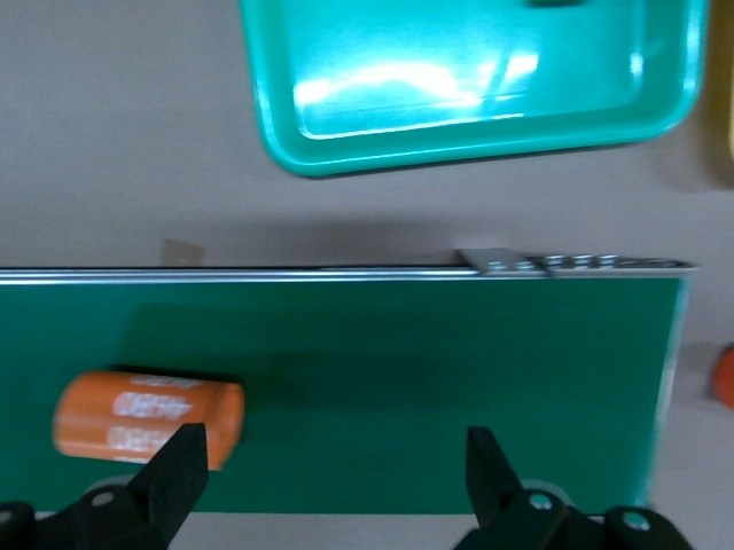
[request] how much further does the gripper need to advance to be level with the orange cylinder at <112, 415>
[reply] 6.0 cm
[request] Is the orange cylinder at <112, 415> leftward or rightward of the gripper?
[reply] Left
